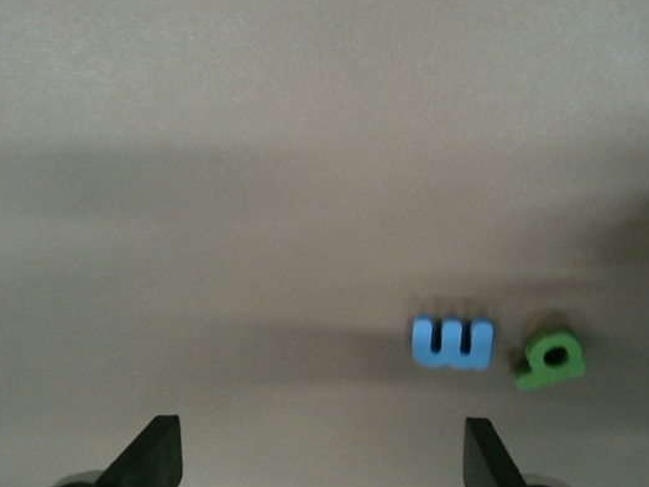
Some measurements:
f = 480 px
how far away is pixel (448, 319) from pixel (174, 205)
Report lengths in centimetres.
around 13.8 centimetres
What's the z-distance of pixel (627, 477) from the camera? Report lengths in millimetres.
around 233 millimetres
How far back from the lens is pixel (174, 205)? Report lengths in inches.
around 8.9 inches
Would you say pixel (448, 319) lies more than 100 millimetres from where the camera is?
yep
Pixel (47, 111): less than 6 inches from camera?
nope
